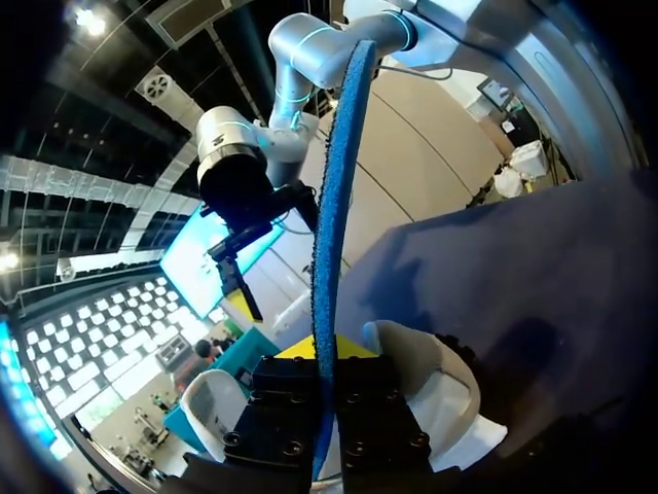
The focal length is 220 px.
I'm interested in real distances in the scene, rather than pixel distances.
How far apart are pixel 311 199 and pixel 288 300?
87.15 inches

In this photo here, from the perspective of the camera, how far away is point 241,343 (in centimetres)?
53.6

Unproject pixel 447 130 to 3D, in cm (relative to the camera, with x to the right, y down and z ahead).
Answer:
(140.9, -142.6, 196.8)

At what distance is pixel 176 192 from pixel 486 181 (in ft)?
21.58

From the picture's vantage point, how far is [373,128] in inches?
79.25

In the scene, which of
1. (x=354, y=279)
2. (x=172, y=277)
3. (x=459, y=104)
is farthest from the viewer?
(x=459, y=104)

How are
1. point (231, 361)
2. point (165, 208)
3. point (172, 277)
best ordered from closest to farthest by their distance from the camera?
point (231, 361) → point (172, 277) → point (165, 208)

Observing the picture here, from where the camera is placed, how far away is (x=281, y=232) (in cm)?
153.0

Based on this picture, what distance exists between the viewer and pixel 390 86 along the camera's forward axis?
1.90m

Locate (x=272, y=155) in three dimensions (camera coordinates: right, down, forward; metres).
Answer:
(-0.095, -0.168, 0.346)

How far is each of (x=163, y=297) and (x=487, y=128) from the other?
325.91 inches

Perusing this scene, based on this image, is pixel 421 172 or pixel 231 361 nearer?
pixel 231 361

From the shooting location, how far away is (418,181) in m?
2.09

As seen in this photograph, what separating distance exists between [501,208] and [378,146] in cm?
205.3

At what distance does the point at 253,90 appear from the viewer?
4.06 metres

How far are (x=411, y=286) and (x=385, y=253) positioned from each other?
0.35m

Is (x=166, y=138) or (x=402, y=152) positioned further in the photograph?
(x=166, y=138)

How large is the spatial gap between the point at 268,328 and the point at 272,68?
16.962ft

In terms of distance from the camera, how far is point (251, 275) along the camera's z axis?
2.31m

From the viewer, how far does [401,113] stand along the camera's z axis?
6.471 feet

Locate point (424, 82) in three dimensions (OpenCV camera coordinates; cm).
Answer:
(118.5, -207.3, 186.4)

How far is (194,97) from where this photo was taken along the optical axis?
314.7 cm

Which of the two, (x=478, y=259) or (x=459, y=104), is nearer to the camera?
(x=478, y=259)
